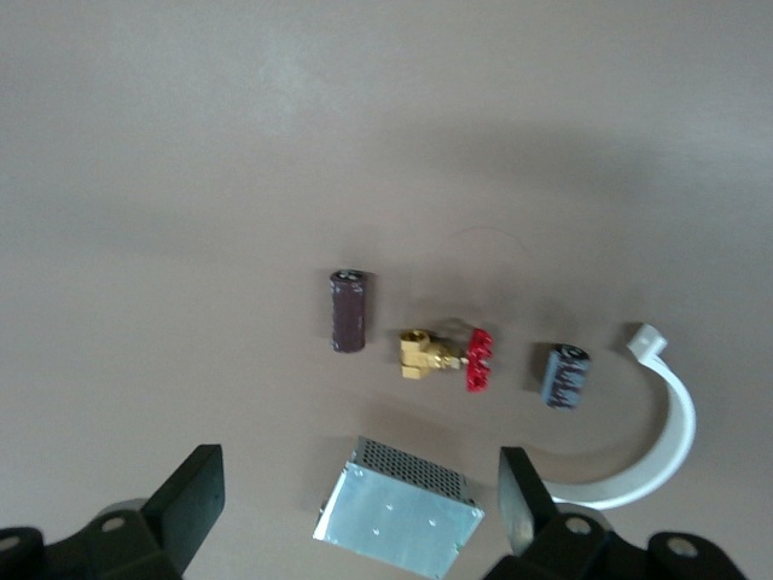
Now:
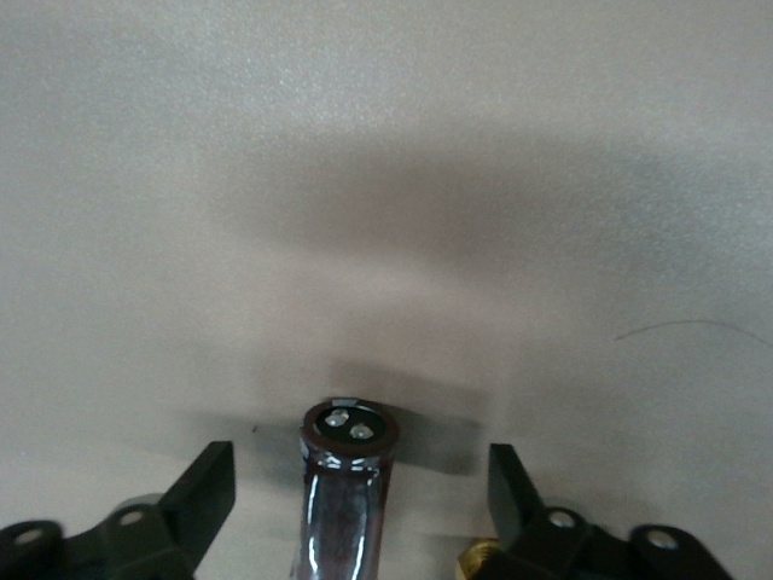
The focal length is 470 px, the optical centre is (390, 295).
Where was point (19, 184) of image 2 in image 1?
[215, 190]
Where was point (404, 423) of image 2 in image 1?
[371, 278]
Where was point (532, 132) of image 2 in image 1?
[408, 159]
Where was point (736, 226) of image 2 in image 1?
[489, 189]
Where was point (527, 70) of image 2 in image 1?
[403, 137]
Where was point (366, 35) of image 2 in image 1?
[344, 128]
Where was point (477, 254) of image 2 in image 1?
[393, 206]
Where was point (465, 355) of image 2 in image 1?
[393, 247]
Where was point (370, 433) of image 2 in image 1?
[356, 277]
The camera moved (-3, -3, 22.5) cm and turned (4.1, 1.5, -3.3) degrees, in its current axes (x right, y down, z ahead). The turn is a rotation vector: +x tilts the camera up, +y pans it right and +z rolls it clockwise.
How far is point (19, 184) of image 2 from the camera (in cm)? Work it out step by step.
Match in image 1: (215, 190)
Lens distortion: small
Without the rotation = (215, 190) rotated by (-4.1, -1.5, 3.3) degrees = (209, 214)
Disparity in x = 209 − 19 = 190 px
Pixels from centre = 209 − 390 = -181 px
Depth = (focal length × move right − pixels from centre × move ahead) ÷ disparity = (470 × (-3) − (-181) × 22.5) ÷ 190 = (-1410 − (-4072.5)) ÷ 190 = 2662.5 ÷ 190 = 14.0 cm
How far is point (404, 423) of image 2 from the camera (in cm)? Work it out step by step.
Match in image 1: (371, 278)
Lens distortion: small
Without the rotation = (371, 278) rotated by (-4.1, -1.5, 3.3) degrees = (359, 310)
Disparity in y = 310 − 423 = -113 px
Pixels from centre = 310 − 295 = 15 px
Depth = (focal length × move down − pixels from centre × move ahead) ÷ disparity = (470 × (-3) − 15 × 22.5) ÷ (-113) = (-1410 − 337.5) ÷ (-113) = -1747.5 ÷ (-113) = 15.5 cm
